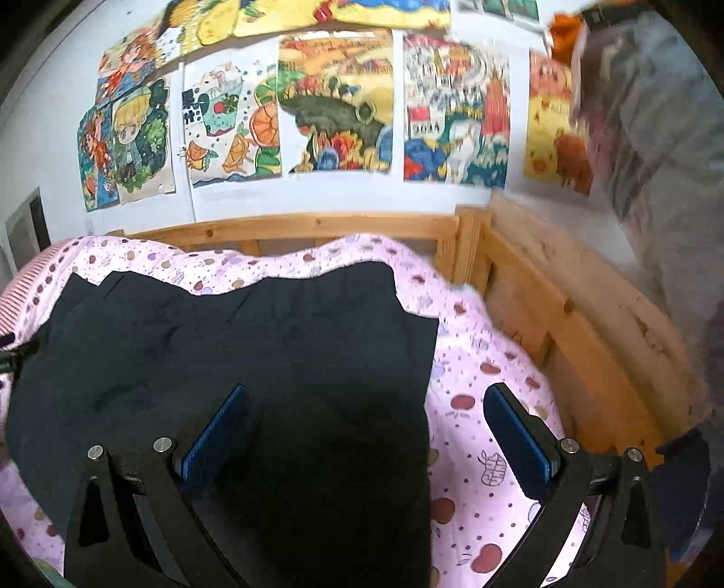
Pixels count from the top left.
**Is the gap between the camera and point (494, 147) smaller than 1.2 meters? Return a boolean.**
True

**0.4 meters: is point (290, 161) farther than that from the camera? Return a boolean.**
True

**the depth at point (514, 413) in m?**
0.083 meters

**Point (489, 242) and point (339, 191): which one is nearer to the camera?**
Point (489, 242)

